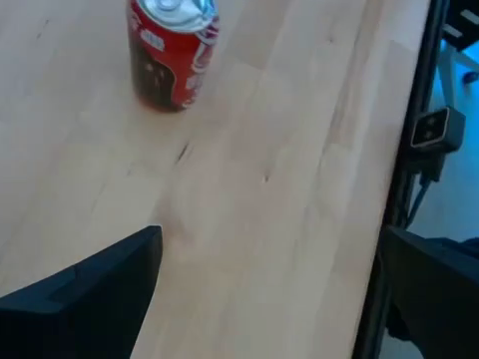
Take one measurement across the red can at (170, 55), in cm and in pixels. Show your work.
Actual size ≈ 6.3 cm
Opposite edges: (131, 55), (211, 55)
Apparent size = 211 − 131 = 80 px
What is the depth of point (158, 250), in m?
0.103
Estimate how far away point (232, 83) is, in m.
0.342
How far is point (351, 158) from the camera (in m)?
0.367
